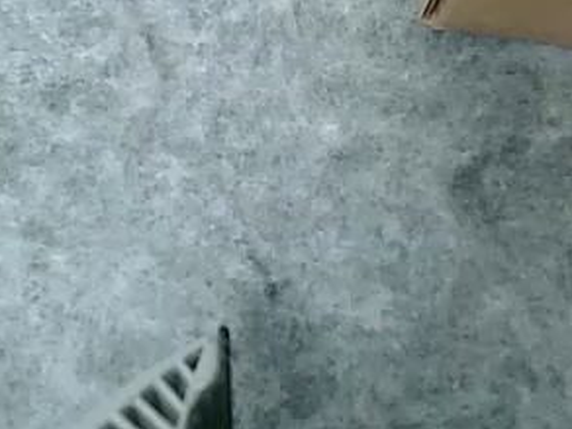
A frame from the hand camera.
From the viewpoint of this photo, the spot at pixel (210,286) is 16.1 centimetres away.
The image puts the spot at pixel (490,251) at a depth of 16.5 centimetres.
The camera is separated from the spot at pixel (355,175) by 16.7 centimetres.
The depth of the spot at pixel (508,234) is 16.6 centimetres.
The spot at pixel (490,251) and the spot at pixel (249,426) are 5.5 centimetres apart.
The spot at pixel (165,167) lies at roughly 16.5 centimetres from the camera.
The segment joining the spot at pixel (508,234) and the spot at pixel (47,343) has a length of 8.6 centimetres.
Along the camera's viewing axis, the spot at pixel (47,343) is 15.8 centimetres out.
